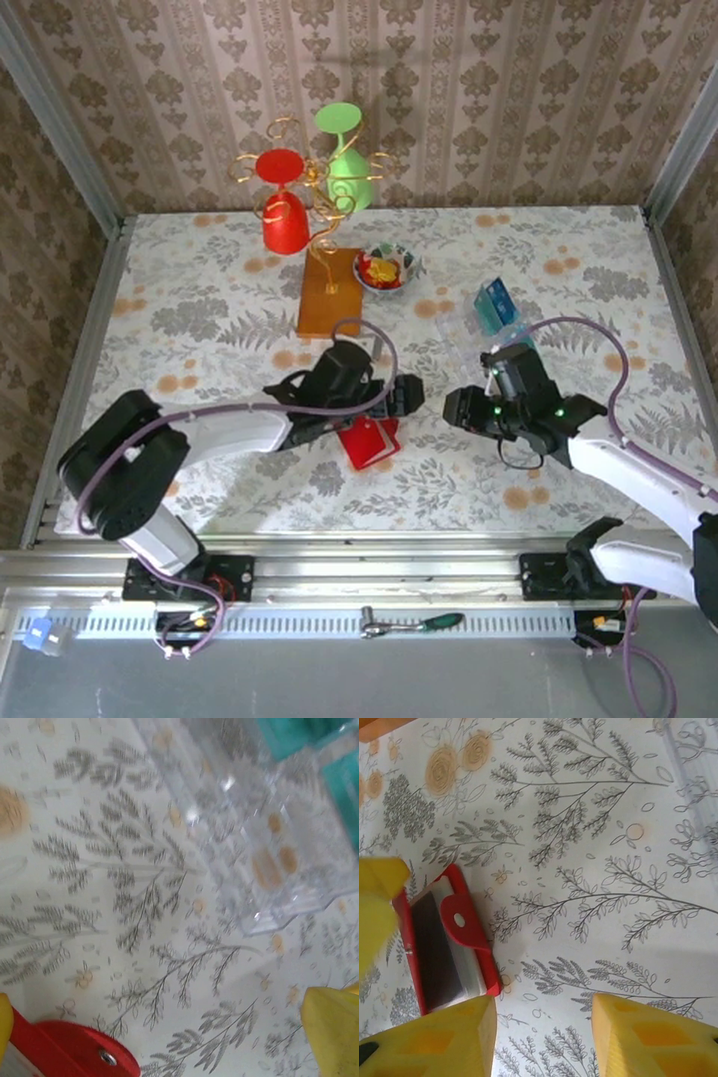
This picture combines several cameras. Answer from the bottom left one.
Q: is the gripper right of the card holder seen at column 77, row 1051
A: Yes
Q: is the gripper right of the teal cards seen at column 357, row 800
A: No
Q: What is the remaining forward travel for the fingers to reach the teal cards seen at column 357, row 800, in centimeters?
A: 15.0 cm
